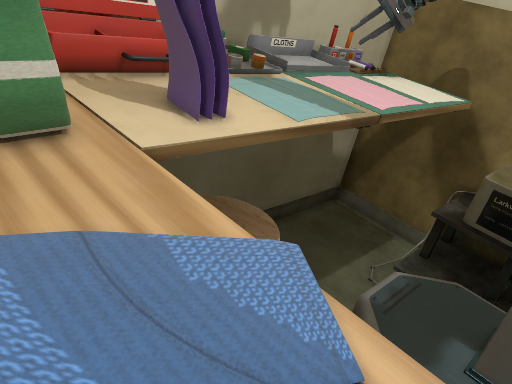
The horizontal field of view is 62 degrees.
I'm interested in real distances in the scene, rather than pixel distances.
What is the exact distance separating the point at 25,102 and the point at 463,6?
1.847 metres

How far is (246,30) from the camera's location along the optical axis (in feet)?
4.464

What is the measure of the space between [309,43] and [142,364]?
1358 millimetres

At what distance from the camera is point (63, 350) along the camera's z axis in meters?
0.258

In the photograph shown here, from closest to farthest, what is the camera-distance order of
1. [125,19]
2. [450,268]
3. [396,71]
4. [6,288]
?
1. [6,288]
2. [125,19]
3. [450,268]
4. [396,71]

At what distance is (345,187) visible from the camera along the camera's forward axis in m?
2.351

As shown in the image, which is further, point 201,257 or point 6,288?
point 201,257

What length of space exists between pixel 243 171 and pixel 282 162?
9.45 inches

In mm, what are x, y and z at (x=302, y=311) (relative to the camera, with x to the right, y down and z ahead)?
(37, 94, 334)

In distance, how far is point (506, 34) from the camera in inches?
66.24

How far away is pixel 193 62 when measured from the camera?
25.85 inches

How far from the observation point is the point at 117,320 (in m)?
0.287

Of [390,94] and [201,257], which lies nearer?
[201,257]

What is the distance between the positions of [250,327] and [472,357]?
41.66 inches

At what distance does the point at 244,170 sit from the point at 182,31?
3.519 ft

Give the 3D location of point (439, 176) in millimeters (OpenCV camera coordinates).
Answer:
(857, -72, 1977)

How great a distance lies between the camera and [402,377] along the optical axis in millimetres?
303

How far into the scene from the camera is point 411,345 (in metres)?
1.115

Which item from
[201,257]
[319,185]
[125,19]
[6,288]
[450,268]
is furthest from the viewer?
[319,185]

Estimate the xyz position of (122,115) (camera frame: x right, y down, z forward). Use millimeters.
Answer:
(-198, -113, 628)

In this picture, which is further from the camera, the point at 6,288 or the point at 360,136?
the point at 360,136

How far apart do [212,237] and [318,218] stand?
1.795m

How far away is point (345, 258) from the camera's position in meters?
1.885
